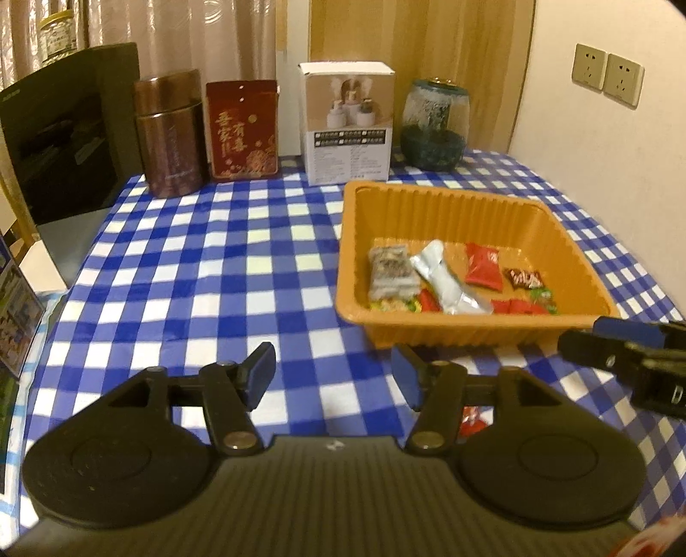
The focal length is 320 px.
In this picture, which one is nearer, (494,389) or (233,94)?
(494,389)

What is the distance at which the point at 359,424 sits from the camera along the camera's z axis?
218 millimetres

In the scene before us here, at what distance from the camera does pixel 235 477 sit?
0.156 feet

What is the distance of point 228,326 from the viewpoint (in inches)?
10.95

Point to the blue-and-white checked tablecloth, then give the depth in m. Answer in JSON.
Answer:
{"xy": [206, 266], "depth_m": 0.337}

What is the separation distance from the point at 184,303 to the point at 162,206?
0.220 meters

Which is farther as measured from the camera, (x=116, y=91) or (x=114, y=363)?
(x=116, y=91)

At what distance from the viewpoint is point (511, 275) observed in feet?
1.076

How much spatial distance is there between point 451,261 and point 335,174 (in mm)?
233

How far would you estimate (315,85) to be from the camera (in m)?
0.387

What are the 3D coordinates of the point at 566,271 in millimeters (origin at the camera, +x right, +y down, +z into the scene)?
(263, 0, 293)

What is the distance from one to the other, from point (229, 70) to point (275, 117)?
96.8cm

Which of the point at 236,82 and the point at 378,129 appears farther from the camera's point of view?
the point at 378,129

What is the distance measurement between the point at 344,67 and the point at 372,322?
38.8 cm

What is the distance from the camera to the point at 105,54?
16.79 inches

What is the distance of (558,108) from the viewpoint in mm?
496

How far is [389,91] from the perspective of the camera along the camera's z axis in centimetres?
40.8

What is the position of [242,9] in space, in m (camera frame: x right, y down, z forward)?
(-0.372, -1.048, 0.922)
